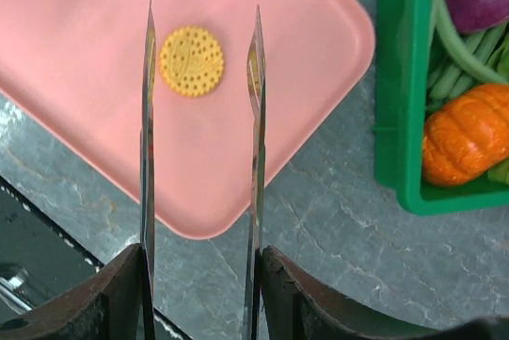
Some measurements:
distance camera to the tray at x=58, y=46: 10.1 inches
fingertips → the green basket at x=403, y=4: 9.3 inches
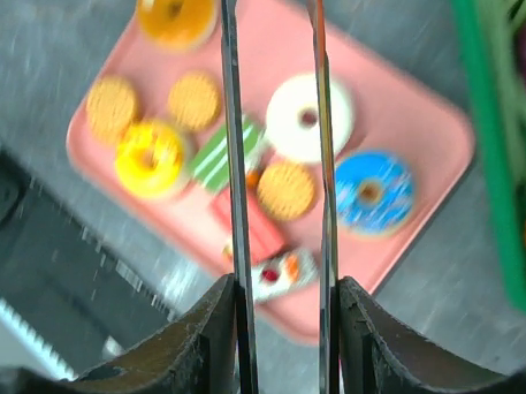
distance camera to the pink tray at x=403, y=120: 14.1 inches
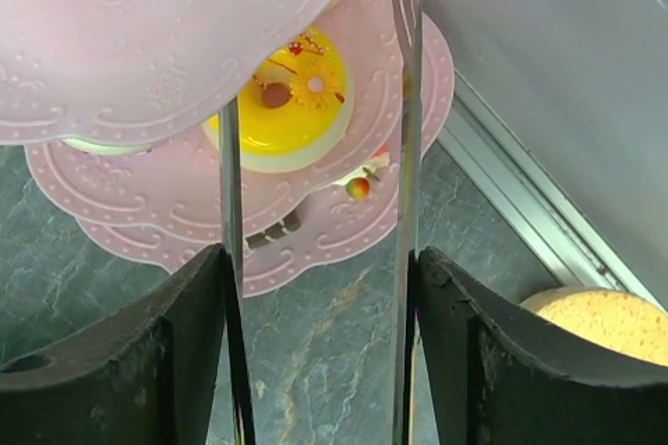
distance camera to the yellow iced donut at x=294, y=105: 8.9 inches
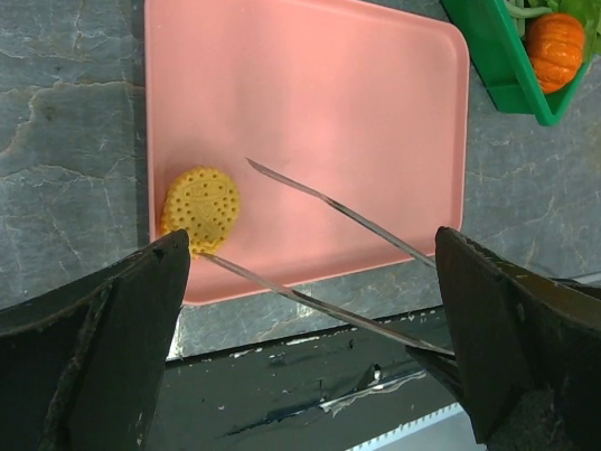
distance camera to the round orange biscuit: 10.8 inches
